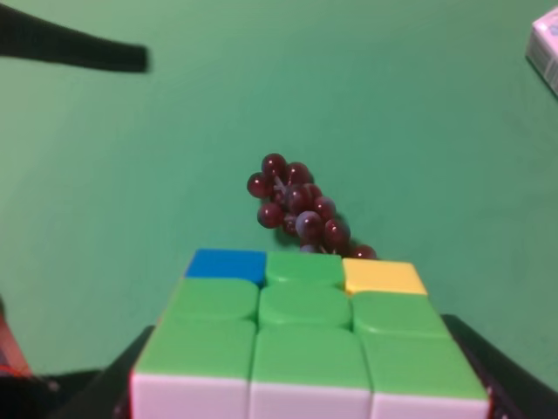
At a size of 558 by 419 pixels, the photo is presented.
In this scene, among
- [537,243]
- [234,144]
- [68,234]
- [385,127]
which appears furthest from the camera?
[68,234]

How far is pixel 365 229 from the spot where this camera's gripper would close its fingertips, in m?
0.250

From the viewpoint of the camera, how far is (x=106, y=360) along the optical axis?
0.353 ft

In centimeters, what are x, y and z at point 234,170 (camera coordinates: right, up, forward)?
(-3.2, 3.2, 40.2)

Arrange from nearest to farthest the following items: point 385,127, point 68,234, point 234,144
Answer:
point 385,127 < point 234,144 < point 68,234

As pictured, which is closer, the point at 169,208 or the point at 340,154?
the point at 340,154

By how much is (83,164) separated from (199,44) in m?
0.141

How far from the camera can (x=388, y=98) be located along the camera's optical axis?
0.371 m

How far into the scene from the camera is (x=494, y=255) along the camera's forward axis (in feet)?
1.089

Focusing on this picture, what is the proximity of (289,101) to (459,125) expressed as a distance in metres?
0.122

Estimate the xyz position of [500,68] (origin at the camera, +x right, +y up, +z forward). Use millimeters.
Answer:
(146, 95, 348)

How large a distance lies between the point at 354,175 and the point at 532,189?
4.43 inches

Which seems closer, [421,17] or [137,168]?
[421,17]

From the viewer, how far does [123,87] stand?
17.70 inches

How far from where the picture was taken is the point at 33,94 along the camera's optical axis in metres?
0.481

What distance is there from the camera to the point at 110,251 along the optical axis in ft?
1.404

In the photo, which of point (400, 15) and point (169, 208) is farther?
point (169, 208)

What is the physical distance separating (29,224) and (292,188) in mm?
251

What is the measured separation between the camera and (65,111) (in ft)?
1.529

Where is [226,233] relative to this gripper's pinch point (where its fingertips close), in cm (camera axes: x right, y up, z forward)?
(-4.3, 1.5, 27.7)

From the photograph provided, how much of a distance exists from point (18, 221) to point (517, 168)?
0.400 meters

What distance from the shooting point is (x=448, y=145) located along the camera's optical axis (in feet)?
1.154

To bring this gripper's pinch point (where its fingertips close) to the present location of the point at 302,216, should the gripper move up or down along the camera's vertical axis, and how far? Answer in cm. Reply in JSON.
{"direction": "up", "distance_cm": 2.8}

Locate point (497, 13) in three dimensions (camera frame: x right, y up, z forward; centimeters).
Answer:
(14.7, 13.3, 35.3)

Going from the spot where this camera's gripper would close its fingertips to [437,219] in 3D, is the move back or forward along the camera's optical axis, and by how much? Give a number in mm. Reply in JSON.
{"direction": "forward", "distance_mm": 227}

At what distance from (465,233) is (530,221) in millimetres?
39

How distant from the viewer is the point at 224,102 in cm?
41.5
